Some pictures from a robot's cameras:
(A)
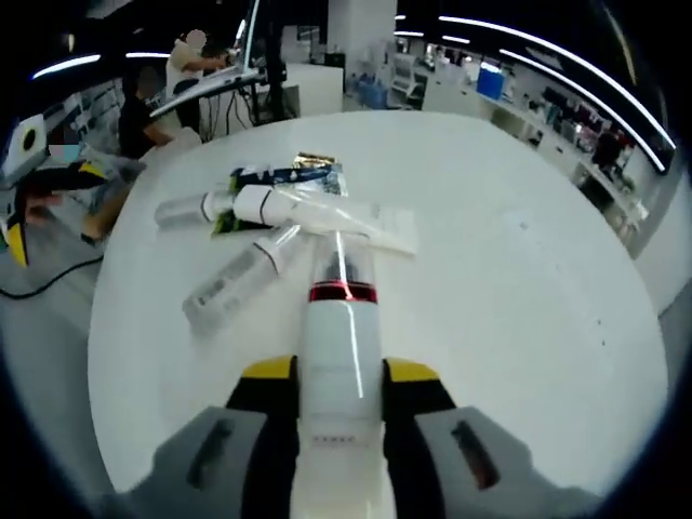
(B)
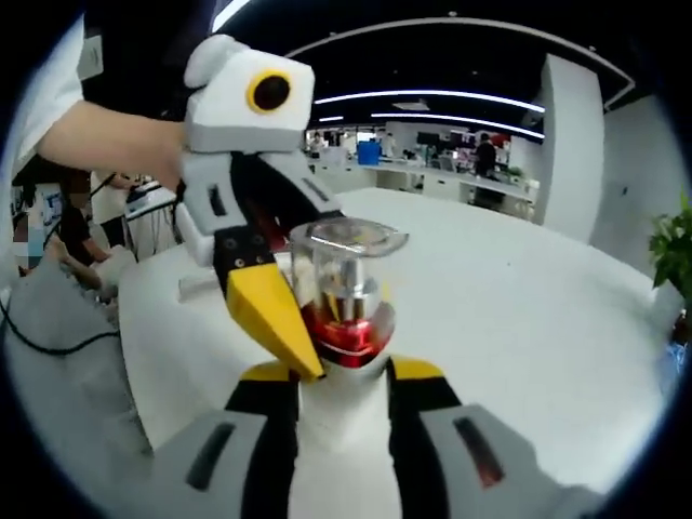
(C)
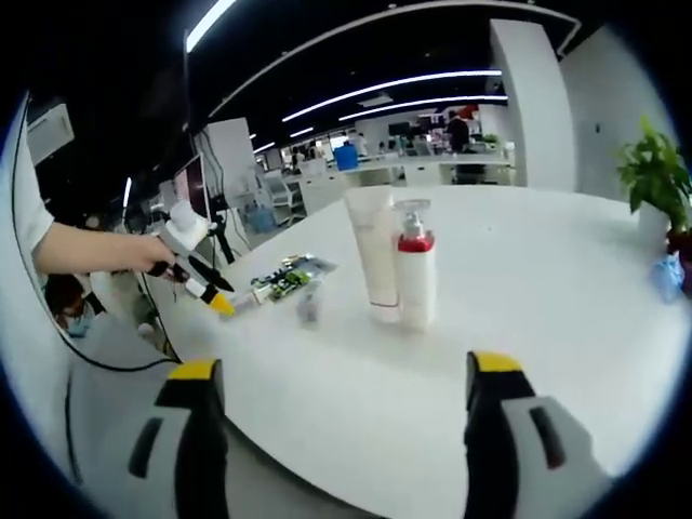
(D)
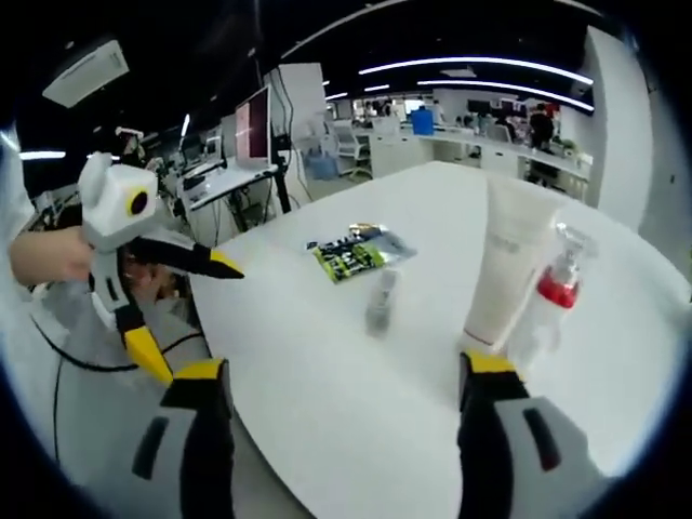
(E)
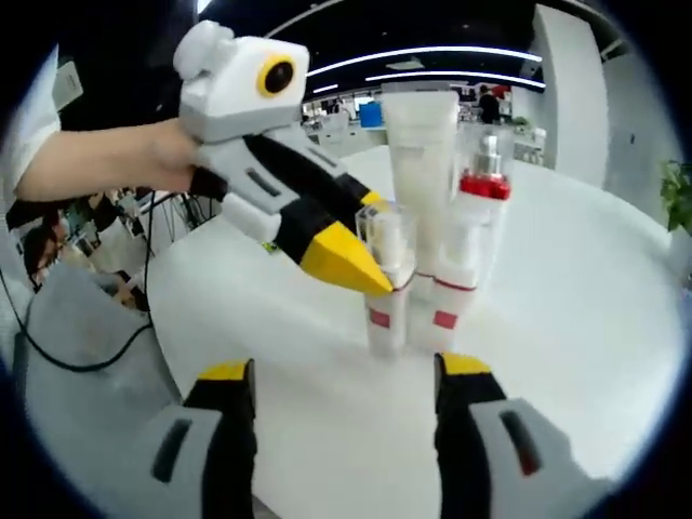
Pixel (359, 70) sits 397.1 centimeters from the camera.
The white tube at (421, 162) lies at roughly 14.8 centimeters from the camera.
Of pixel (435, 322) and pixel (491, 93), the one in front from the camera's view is pixel (435, 322).
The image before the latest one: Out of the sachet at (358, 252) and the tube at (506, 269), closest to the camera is the tube.
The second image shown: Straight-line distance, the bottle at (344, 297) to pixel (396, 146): 595.5 centimeters.
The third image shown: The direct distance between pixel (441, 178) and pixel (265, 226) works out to 275.1 centimeters.
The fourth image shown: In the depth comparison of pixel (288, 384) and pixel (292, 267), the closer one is pixel (288, 384).
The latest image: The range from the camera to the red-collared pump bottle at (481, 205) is 12.7 centimeters.
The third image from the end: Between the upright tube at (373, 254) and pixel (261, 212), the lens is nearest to the upright tube at (373, 254).
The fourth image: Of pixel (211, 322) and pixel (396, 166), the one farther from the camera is pixel (396, 166).
